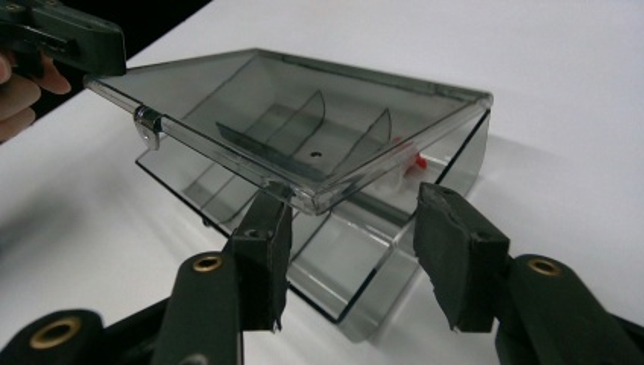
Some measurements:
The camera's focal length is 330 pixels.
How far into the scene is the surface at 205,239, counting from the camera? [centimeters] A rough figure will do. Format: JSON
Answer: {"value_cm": 22}
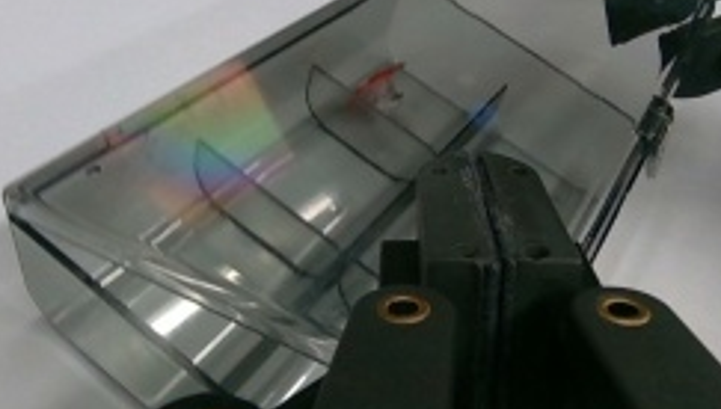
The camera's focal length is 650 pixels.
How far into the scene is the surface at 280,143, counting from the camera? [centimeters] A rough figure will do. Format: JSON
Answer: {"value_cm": 25}
